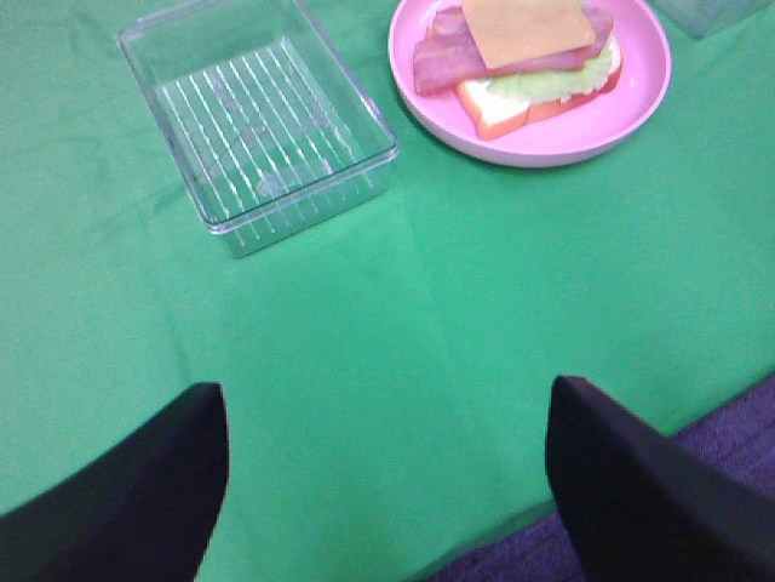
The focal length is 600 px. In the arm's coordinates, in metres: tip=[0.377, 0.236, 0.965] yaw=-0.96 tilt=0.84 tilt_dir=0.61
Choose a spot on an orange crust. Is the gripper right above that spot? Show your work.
Orange crust: pixel (539, 112)
Spot straight below the gripper: (374, 520)
Error right in the picture ≈ 0.119 m
Error up in the picture ≈ 0.275 m
Picture right, in the arm's axes = (cos(yaw), sin(yaw)) = (cos(-0.96), sin(-0.96)) = (0.574, -0.819)
Picture up, in the arm's axes = (-sin(yaw), cos(yaw)) = (0.819, 0.574)
Move = error right * picture right + error up * picture up = 0.119 * (0.574, -0.819) + 0.275 * (0.819, 0.574) = (0.294, 0.060) m
Target = tip + move = (0.377, 0.236) + (0.294, 0.060) = (0.671, 0.296) m
Length of the move = sqrt(0.294^2 + 0.060^2) = 0.300 m
Lined up (within 0.02 m)? 0.300 >= 0.02, so no
